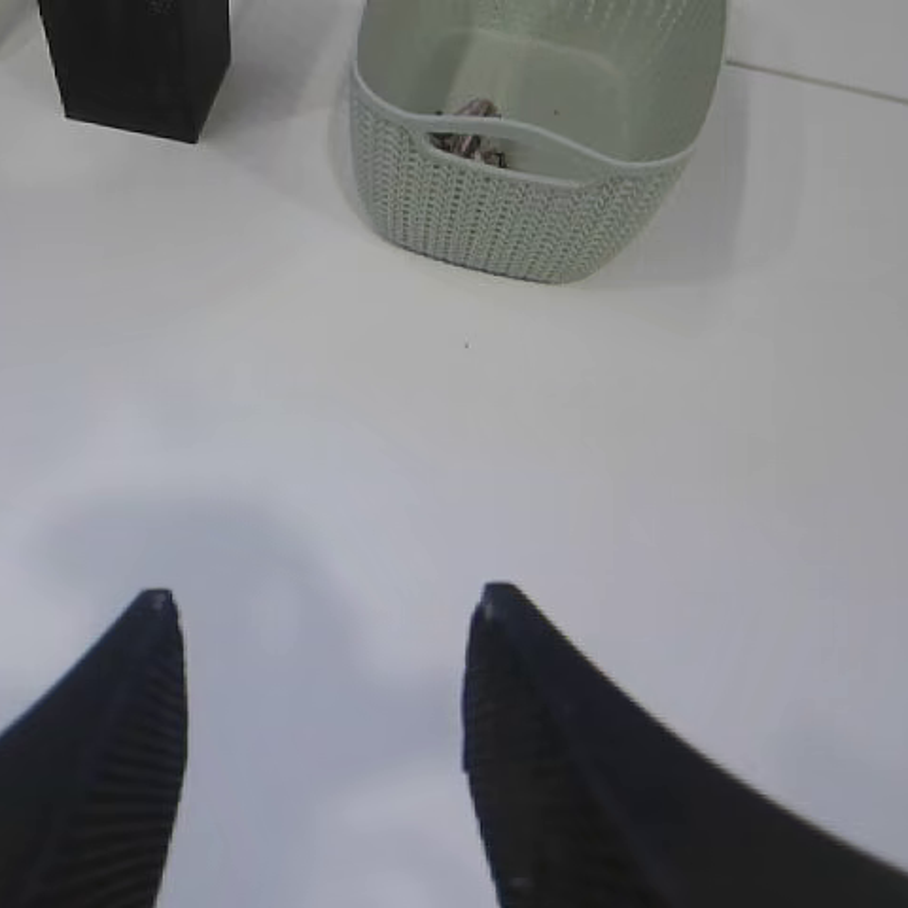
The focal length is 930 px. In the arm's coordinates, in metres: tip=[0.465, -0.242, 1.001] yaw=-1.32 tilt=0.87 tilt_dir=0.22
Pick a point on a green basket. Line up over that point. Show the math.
Green basket: at (536, 180)
Going straight down, the gripper lands at: (286, 770)
Offset right in the image ≈ 0.098 m
Offset up in the image ≈ 0.214 m
Image right, in the arm's axes = (cos(yaw), sin(yaw)) = (cos(-1.32), sin(-1.32)) = (0.248, -0.969)
Image up, in the arm's axes = (-sin(yaw), cos(yaw)) = (0.969, 0.248)
Move = offset right × image right + offset up × image up = 0.098 × (0.248, -0.969) + 0.214 × (0.969, 0.248) = (0.232, -0.042) m
New position = tip + move = (0.465, -0.242) + (0.232, -0.042) = (0.697, -0.284) m
Distance to move = √(0.232² + (-0.042)²) = 0.236 m
Lined up to begin with (within 0.02 m)? 0.236 ≥ 0.02, so no
